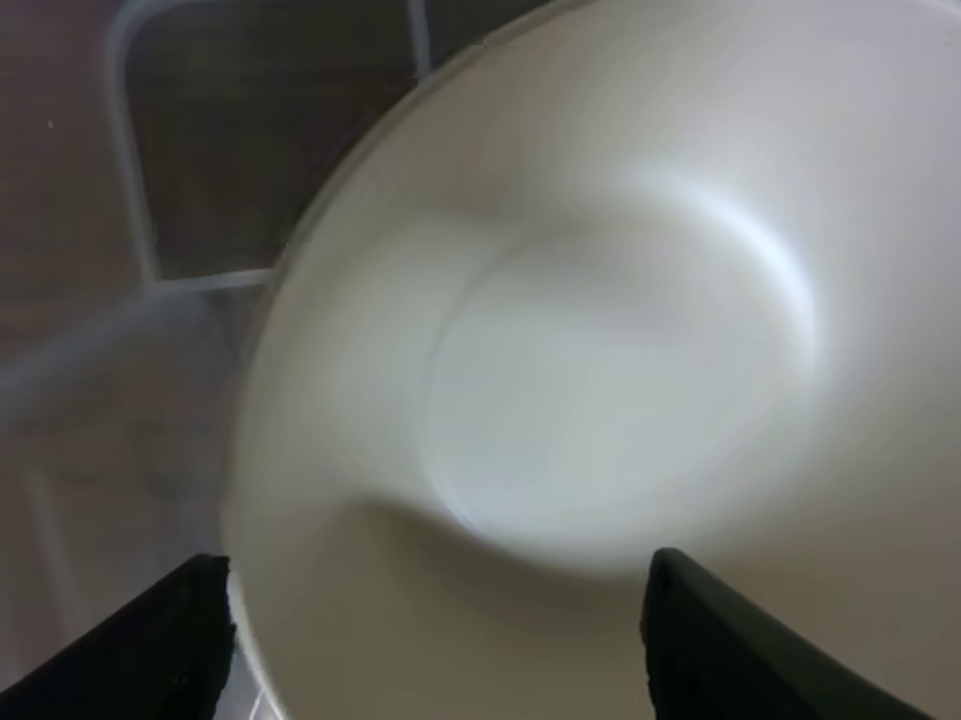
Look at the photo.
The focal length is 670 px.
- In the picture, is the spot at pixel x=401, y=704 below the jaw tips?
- Yes
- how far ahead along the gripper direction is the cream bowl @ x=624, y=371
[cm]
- 8.1 cm
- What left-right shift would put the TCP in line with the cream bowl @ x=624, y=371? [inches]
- Right by 2.1 in
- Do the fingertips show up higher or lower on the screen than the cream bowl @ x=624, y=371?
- Lower
